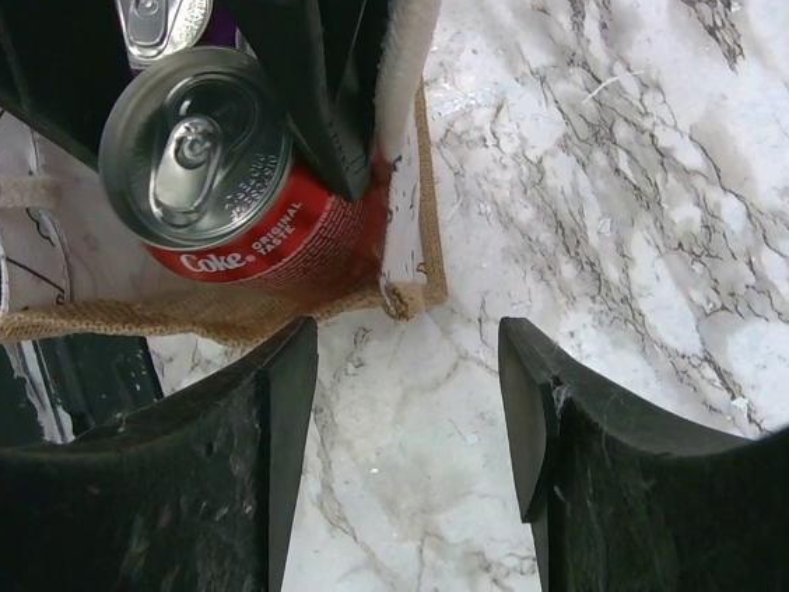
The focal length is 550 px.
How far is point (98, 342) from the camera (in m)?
0.327
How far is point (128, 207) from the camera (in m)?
0.138
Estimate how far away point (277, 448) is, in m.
0.106
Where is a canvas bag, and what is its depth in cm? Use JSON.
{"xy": [77, 273], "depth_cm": 19.6}
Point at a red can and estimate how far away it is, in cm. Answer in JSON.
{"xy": [202, 175], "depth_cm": 13.6}
